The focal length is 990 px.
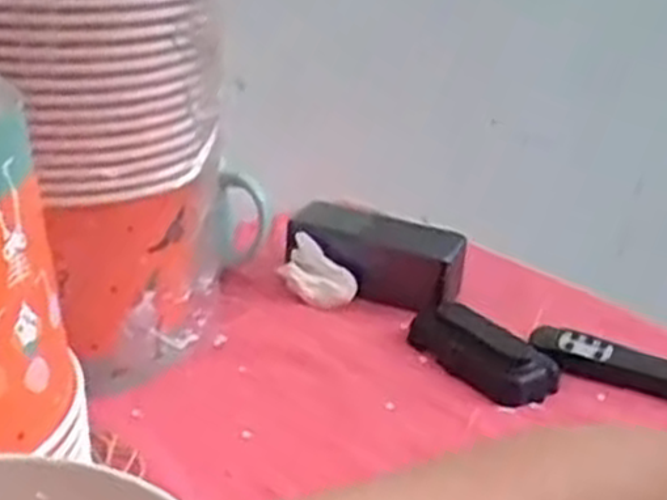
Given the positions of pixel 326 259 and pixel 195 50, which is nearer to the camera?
pixel 195 50

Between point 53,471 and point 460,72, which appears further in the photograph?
point 460,72

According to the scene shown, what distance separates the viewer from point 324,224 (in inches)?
29.28

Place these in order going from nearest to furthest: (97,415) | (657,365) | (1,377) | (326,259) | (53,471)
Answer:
(53,471), (1,377), (97,415), (657,365), (326,259)

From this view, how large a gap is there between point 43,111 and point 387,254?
287mm

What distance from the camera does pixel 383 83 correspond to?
2.447 ft

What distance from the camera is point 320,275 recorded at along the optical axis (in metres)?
0.72

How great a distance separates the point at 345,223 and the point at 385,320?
0.263ft

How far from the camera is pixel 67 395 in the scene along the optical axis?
0.42m

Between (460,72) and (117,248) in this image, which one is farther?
(460,72)

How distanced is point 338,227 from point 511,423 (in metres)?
0.21

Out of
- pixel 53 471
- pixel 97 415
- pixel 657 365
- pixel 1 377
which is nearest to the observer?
pixel 53 471

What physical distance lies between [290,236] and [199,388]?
168 millimetres

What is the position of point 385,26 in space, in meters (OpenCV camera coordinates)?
(0.036, -0.152, 0.672)

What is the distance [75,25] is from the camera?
19.82 inches

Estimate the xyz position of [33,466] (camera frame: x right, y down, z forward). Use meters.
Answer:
(-0.098, 0.071, 0.328)

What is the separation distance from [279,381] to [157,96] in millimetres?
198

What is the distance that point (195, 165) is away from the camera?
1.916 feet

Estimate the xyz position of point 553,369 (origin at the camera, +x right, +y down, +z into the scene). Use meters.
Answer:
(0.144, 0.079, 0.642)

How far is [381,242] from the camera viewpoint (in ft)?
2.36

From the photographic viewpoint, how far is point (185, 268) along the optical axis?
0.61 m

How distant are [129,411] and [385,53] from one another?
1.006ft

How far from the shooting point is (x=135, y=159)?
0.55 metres
